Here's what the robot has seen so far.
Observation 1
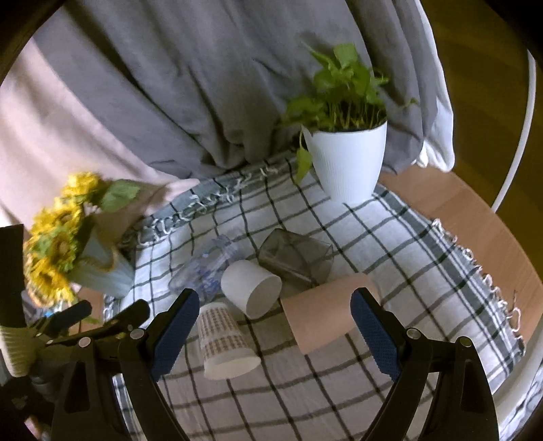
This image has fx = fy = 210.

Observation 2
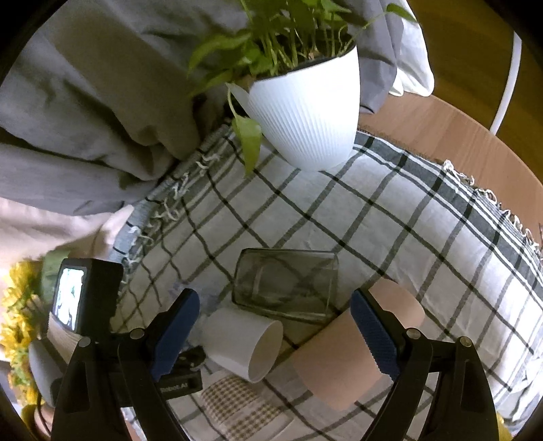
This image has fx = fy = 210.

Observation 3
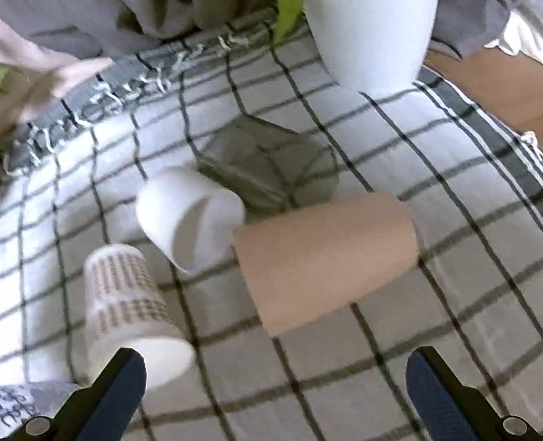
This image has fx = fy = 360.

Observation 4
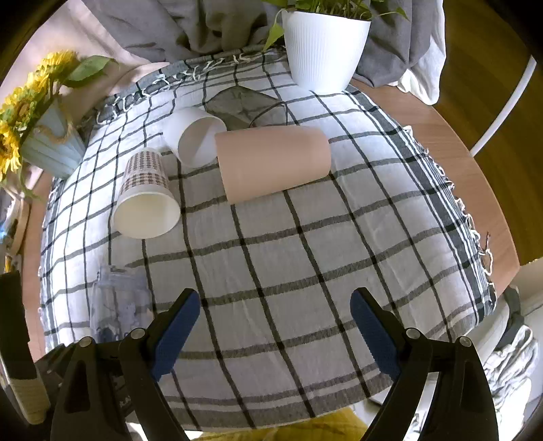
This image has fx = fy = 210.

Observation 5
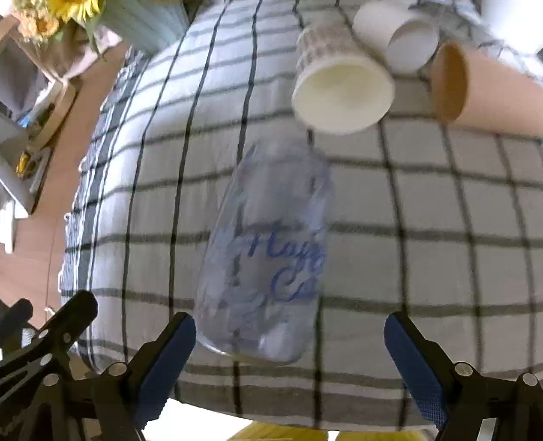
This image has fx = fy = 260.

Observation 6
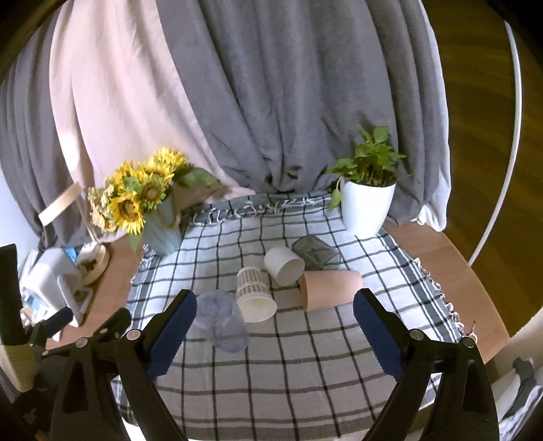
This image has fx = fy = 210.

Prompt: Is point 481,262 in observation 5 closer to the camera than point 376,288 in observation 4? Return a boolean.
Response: True

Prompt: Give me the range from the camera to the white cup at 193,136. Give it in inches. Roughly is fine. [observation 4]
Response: Approximately 8 in.

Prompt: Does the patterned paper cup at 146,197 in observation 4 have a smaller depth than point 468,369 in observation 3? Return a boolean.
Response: True

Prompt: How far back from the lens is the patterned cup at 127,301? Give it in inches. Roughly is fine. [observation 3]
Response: Approximately 8 in.

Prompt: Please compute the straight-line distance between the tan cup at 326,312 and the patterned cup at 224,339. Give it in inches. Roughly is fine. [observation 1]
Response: Approximately 5 in.

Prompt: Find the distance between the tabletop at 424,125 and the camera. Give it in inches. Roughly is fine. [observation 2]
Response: Approximately 9 in.

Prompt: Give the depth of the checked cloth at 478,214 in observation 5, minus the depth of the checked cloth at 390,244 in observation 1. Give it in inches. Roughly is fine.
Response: -5 in.

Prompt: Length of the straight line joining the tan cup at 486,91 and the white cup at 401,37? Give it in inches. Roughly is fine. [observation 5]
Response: Approximately 4 in.

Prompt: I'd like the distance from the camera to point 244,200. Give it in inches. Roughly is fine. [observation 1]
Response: Approximately 17 in.

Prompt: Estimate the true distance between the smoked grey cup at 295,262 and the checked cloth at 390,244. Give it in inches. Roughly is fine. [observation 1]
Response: Approximately 6 in.

